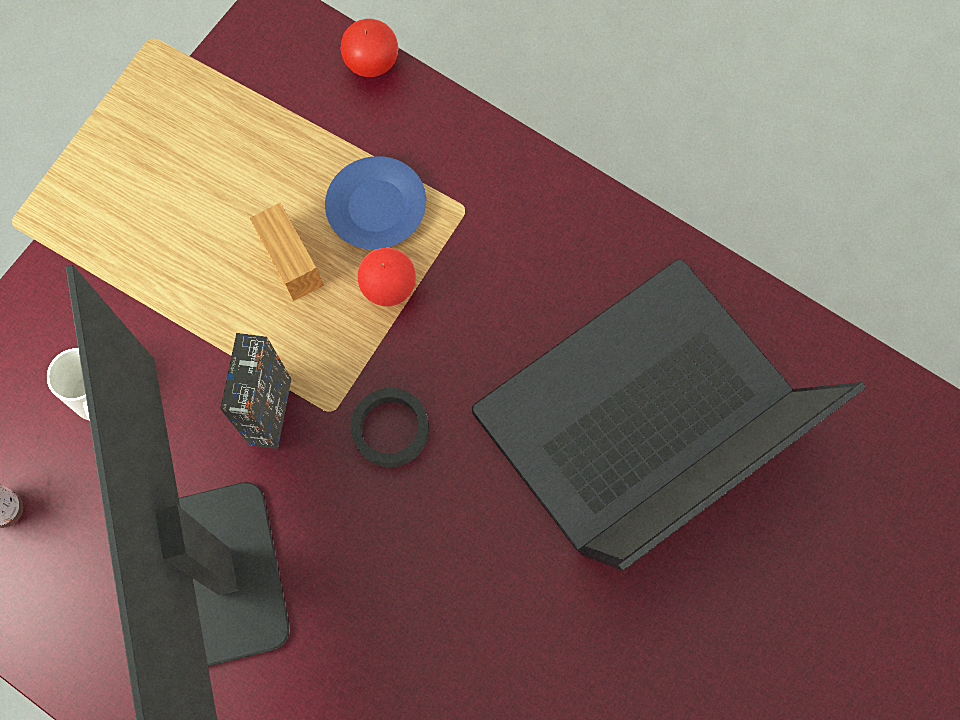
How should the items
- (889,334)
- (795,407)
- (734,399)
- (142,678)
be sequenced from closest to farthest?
1. (142,678)
2. (795,407)
3. (734,399)
4. (889,334)

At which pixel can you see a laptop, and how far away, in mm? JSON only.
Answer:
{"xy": [648, 417], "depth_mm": 1794}

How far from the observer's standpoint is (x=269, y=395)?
1.73 meters

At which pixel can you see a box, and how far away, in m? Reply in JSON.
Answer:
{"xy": [256, 391], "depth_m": 1.660}

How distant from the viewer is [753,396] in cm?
179.7

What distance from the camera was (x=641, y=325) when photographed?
6.018ft

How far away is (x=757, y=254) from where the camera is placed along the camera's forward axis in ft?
8.83

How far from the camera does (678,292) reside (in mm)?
1846

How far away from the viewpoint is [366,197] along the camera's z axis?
6.287 ft

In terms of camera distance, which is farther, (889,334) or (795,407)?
(889,334)

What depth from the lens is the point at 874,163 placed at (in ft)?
8.99

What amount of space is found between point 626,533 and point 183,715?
555 millimetres

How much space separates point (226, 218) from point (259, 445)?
33.4 cm

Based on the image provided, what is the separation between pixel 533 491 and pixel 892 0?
1614mm

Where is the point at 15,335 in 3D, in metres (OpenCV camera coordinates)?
(-0.632, -0.033, 1.881)

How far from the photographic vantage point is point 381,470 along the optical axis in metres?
1.80

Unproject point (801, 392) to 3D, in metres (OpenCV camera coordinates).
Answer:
(0.406, 0.041, 1.745)

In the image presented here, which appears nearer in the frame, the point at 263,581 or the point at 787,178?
the point at 263,581

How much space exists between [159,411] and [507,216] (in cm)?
55.2
